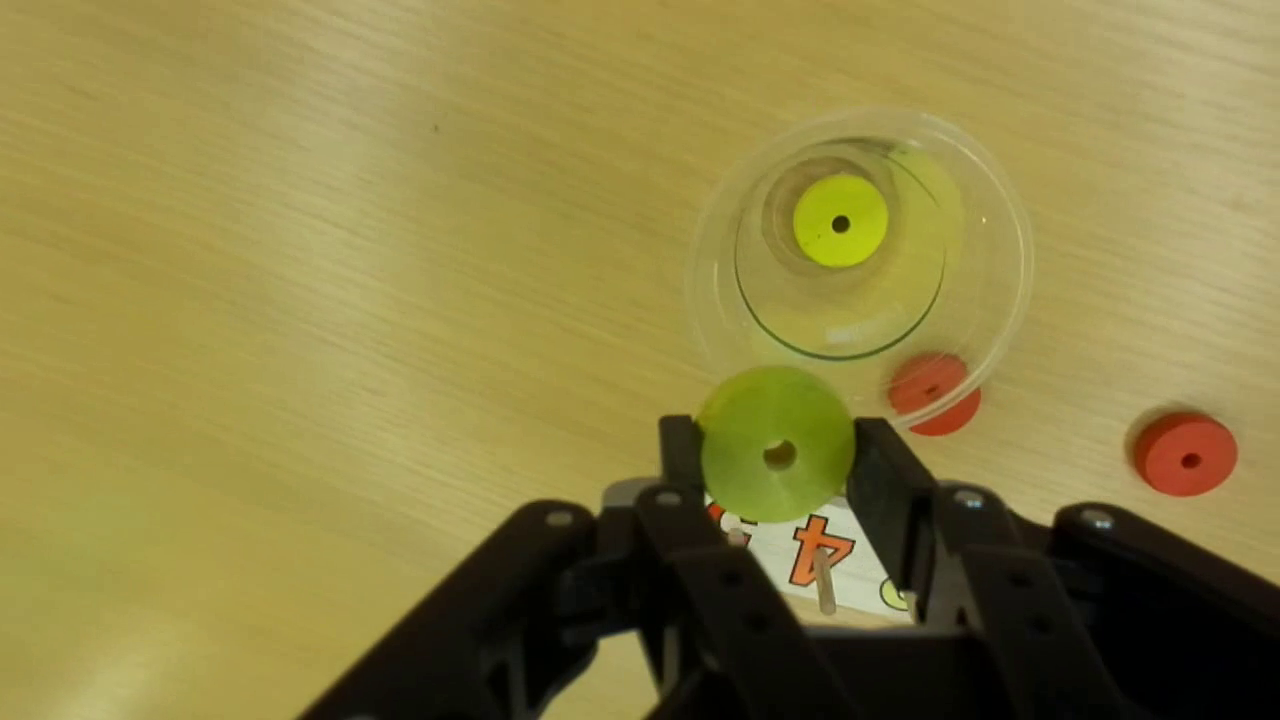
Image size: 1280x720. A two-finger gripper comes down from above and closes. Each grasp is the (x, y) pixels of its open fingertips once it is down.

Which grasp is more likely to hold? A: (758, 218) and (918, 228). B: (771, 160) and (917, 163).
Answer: A

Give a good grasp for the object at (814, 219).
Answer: [[774, 252], [904, 181]]

